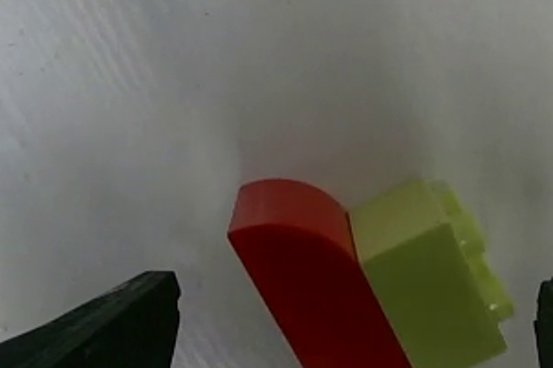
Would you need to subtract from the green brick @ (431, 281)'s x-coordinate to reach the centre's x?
Yes
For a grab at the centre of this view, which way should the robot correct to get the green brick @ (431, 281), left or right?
Right
